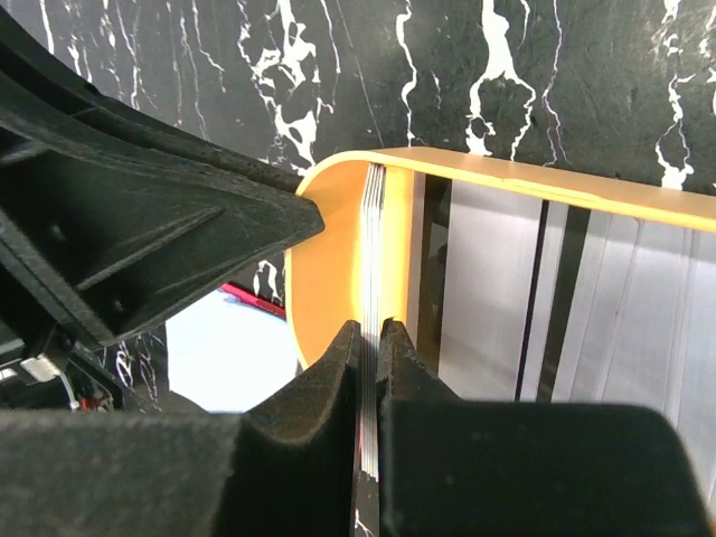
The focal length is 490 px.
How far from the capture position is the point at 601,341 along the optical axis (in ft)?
0.51

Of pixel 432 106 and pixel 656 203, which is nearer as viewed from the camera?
pixel 656 203

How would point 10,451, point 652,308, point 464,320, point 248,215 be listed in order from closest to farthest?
point 10,451
point 652,308
point 248,215
point 464,320

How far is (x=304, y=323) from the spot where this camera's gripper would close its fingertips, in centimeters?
5.7

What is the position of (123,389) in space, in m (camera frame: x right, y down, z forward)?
(-0.218, 0.113, 0.468)

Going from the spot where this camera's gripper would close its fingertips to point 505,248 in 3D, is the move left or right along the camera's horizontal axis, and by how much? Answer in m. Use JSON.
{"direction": "right", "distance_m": 0.048}

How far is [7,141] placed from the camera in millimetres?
132

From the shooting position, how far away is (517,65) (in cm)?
15.4

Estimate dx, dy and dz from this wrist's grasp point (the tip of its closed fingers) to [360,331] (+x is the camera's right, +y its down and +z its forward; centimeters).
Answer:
(-0.4, -0.2, -2.0)

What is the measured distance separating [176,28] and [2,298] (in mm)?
186

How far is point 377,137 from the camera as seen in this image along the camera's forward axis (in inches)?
7.82

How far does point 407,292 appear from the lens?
0.20 m

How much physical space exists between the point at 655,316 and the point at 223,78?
0.22 meters

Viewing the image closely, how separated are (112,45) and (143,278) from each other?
8.74 inches

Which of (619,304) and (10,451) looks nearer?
(10,451)

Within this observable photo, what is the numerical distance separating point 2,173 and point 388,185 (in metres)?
0.12

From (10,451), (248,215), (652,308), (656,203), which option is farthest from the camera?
(248,215)

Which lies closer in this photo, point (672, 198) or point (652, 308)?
point (672, 198)

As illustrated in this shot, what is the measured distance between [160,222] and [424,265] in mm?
97

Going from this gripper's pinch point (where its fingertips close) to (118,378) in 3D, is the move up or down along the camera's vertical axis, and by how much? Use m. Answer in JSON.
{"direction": "down", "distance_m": 0.083}

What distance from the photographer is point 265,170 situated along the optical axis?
0.18m

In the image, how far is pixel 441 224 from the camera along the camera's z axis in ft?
0.60

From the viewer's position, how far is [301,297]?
0.641 feet

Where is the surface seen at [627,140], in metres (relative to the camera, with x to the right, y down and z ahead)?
(0.080, -0.038, 0.138)

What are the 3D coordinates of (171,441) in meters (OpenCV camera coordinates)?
(-0.012, 0.011, 0.033)

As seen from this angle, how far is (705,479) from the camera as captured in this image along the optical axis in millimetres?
143

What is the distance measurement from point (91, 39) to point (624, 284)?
0.35 m
